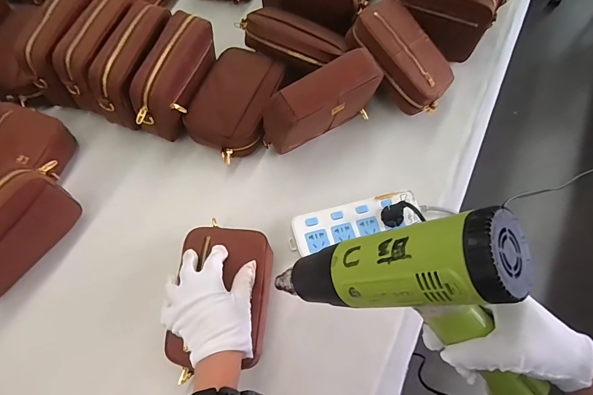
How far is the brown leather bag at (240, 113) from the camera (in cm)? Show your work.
Endpoints: (280, 63), (224, 162)
True size ~ 19.8 cm
Apparent size = sqrt((280 - 224)**2 + (162 - 63)**2) = 114 px
Focal length ~ 360 px
Distance from the camera = focal length * true size / apparent size = 360 * 19.8 / 114 = 62.5 cm
